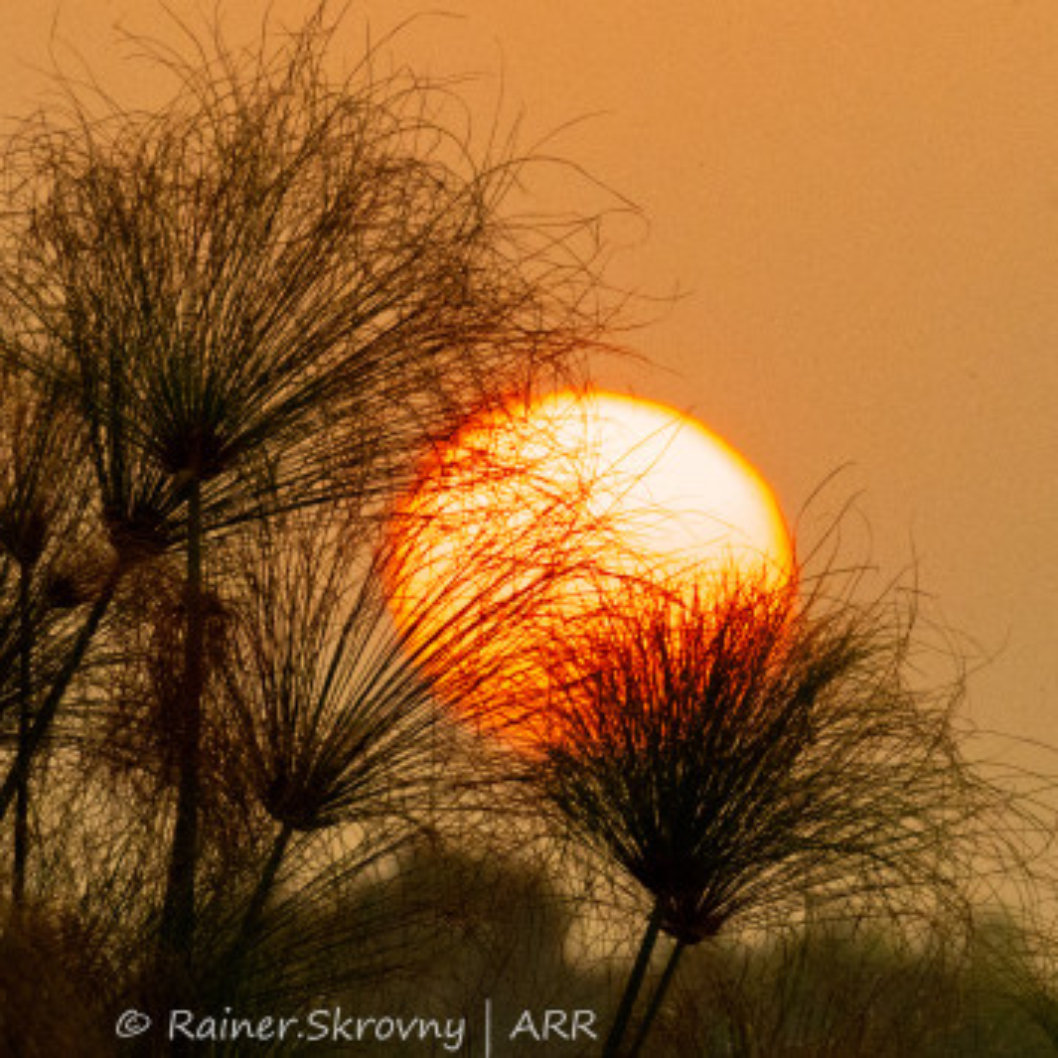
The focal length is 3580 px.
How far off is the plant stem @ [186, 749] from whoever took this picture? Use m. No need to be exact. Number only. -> 2.9
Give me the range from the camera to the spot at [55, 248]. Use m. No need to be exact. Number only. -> 3.2
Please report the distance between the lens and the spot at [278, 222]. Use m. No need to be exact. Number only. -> 3.1
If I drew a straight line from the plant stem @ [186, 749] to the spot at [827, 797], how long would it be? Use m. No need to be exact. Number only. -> 0.6
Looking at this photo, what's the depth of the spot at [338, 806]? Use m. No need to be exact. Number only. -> 3.0
